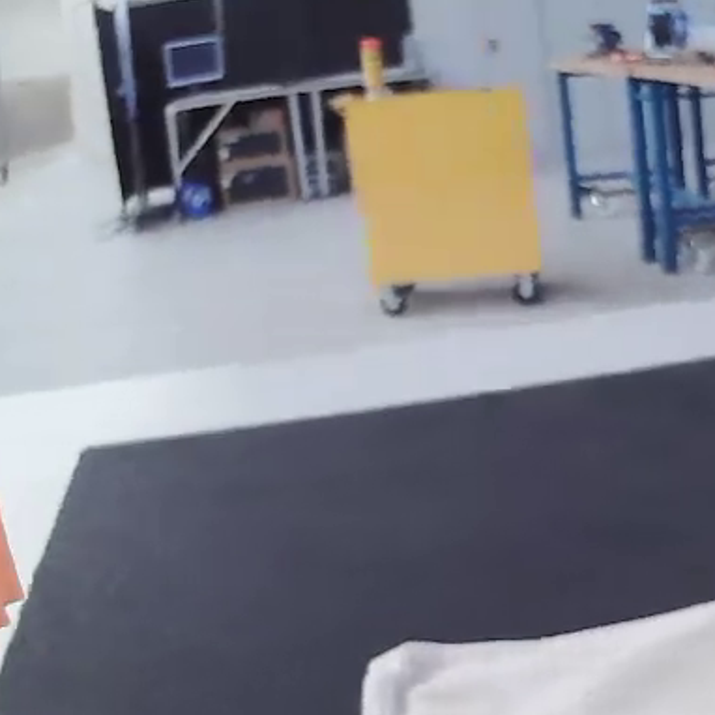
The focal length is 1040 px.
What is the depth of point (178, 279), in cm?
469.1
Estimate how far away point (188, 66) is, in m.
6.05
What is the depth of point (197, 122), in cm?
603.0
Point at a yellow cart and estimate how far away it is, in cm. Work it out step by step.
Location: (438, 160)
Edge pixels: (430, 92), (451, 280)
Span in the image = √((451 − 430)² + (280 − 92)²) = 189 px
Real span ≈ 70.2 cm
Depth = focal length × real span / span in the image = 1040 × 70.2 / 189 = 386.3 cm
